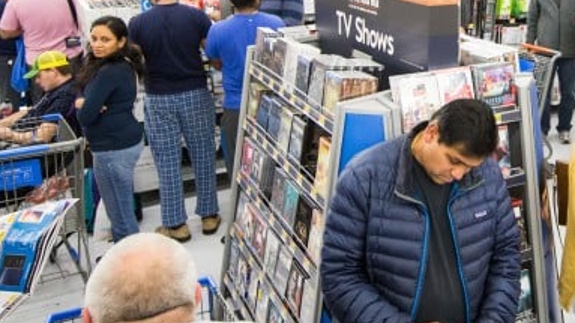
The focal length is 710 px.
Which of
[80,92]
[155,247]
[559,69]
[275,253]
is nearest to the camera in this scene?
[155,247]

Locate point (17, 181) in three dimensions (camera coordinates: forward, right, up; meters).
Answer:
(4.02, -1.39, -0.10)

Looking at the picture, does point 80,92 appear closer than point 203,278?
No

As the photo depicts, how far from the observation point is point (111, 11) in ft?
21.7

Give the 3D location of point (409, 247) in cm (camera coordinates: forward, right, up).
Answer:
(207, 36, -25)

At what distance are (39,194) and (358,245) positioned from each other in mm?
2488

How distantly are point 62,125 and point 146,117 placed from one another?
731mm

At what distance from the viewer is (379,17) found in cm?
280

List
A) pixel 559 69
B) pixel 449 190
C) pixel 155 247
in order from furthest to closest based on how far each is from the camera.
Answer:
pixel 559 69, pixel 449 190, pixel 155 247

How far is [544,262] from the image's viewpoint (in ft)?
8.19

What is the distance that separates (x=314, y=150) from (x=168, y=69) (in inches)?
89.4

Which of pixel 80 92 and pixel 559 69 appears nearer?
pixel 80 92

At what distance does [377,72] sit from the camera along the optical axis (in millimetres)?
2736

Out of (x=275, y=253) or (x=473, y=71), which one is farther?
(x=275, y=253)

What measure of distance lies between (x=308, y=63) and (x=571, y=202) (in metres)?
1.16

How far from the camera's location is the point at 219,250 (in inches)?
205

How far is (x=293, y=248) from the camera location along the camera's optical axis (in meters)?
2.94

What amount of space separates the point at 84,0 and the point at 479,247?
6232 millimetres

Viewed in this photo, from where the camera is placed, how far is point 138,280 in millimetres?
1537

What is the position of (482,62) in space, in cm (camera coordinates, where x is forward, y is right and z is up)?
(259, 73, 37)

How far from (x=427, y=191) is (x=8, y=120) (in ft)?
10.5

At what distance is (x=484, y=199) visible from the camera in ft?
6.98

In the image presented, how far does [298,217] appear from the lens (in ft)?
9.52
